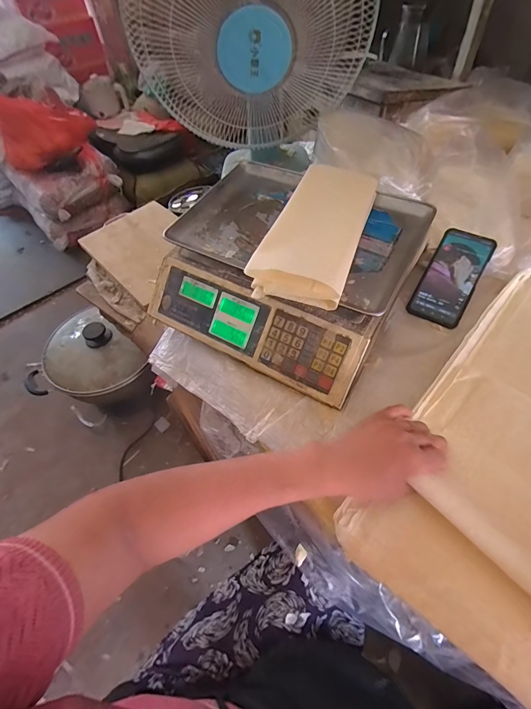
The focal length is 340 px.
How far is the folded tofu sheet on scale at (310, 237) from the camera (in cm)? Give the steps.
Opposite edges: (333, 166), (287, 300)
True size across the view ≈ 18.4 cm
Apparent size = √((333 − 287)² + (300 − 166)²) = 142 px
Distance = focal length × true size / apparent size = 340 × 18.4 / 142 = 44.1 cm
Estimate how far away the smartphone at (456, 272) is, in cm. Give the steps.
Opposite edges: (473, 234), (429, 321)
True size across the view ≈ 15.0 cm
Apparent size = √((473 − 429)² + (321 − 234)²) = 97 px
Distance = focal length × true size / apparent size = 340 × 15.0 / 97 = 52.6 cm
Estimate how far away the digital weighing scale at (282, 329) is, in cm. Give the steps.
Opposite edges: (173, 222), (381, 327)
True size across the view ≈ 35.0 cm
Apparent size = √((381 − 173)² + (327 − 222)²) = 233 px
Distance = focal length × true size / apparent size = 340 × 35.0 / 233 = 51.1 cm
